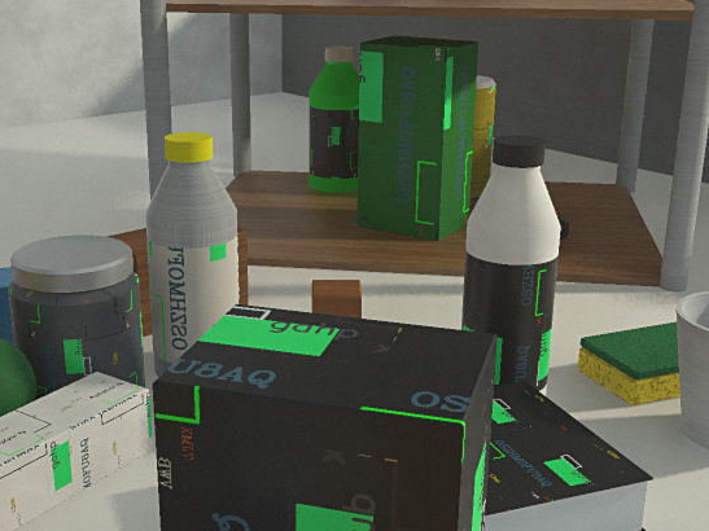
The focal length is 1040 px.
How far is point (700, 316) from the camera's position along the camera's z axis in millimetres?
638

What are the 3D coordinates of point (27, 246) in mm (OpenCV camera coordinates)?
(-199, -12, 626)

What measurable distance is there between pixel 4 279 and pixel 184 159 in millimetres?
170

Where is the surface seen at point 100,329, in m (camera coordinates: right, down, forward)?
(-0.148, 0.037, 0.600)

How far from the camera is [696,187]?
0.833 meters

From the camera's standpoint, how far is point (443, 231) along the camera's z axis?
963 millimetres

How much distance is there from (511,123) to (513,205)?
2.690 feet

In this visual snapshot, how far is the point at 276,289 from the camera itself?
0.851m

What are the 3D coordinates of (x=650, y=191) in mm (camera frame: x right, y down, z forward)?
(326, -82, 1167)

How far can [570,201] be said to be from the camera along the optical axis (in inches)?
43.13

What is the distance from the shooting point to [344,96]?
1086mm

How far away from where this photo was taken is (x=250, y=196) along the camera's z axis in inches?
43.30

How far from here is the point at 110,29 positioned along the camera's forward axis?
5.011 ft

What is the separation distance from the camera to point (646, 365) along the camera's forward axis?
661 mm

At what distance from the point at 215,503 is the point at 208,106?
1374 millimetres

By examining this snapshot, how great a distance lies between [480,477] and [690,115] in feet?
1.842
